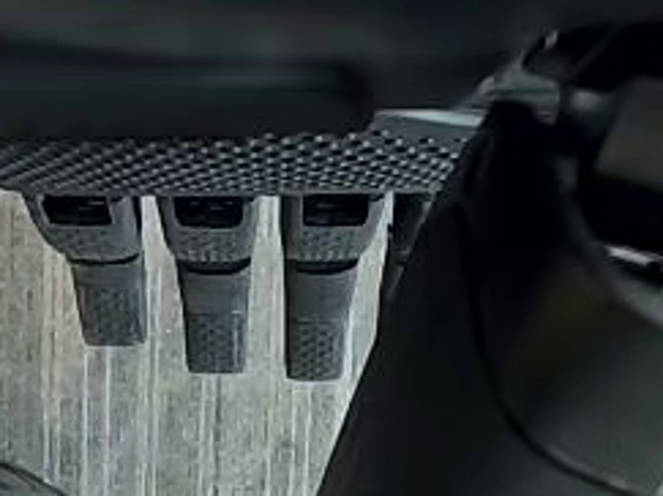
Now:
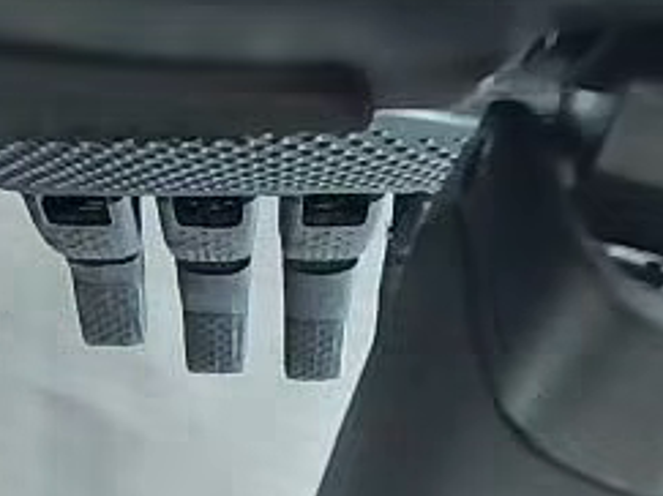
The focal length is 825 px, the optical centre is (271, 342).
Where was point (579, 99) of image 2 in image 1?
on the gripper
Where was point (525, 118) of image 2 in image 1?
on the gripper
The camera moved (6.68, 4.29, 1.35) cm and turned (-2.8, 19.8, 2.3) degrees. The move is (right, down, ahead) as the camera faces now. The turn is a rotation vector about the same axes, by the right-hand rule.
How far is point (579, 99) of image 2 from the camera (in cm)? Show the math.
Same point in image 1: it moves with the camera, so can't triangulate
Estimated depth ≈ 6.2 cm
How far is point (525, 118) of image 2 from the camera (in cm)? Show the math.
Same point in image 1: it moves with the camera, so can't triangulate
Estimated depth ≈ 6.3 cm
